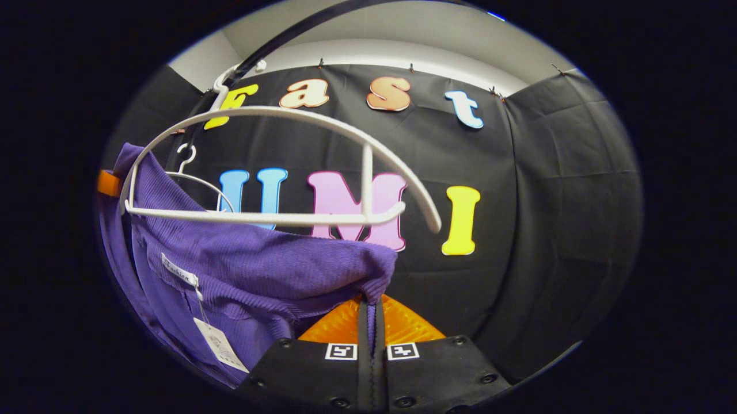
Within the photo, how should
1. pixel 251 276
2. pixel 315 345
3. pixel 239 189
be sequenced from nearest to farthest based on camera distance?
pixel 315 345
pixel 251 276
pixel 239 189

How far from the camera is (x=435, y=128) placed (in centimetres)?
65.3

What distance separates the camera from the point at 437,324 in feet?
2.014

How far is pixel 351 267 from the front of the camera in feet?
0.396

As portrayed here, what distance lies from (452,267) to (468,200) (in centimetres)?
29.9

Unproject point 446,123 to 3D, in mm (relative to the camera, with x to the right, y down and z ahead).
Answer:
(327, -430, 661)

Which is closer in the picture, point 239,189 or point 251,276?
point 251,276

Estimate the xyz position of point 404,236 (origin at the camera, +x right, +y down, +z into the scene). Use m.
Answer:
(0.117, 0.095, 0.618)

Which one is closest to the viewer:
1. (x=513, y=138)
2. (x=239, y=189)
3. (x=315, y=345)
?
(x=315, y=345)

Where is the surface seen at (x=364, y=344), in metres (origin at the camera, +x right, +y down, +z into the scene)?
(-0.003, 0.072, 0.066)

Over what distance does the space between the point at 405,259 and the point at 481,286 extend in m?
0.411

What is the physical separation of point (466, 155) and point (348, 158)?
47.8 centimetres

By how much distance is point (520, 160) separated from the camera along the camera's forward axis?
671mm

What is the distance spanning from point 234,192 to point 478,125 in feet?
3.604

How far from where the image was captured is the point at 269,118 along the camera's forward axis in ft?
1.922

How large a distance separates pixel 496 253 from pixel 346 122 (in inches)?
34.57

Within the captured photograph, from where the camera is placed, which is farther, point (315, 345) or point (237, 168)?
point (237, 168)

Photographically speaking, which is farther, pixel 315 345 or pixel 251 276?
pixel 251 276

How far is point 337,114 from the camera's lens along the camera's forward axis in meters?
0.619

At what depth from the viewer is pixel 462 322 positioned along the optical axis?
62.7cm

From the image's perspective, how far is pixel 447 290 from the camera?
0.627m

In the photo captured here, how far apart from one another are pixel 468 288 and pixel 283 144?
985mm

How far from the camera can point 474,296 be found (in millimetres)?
639
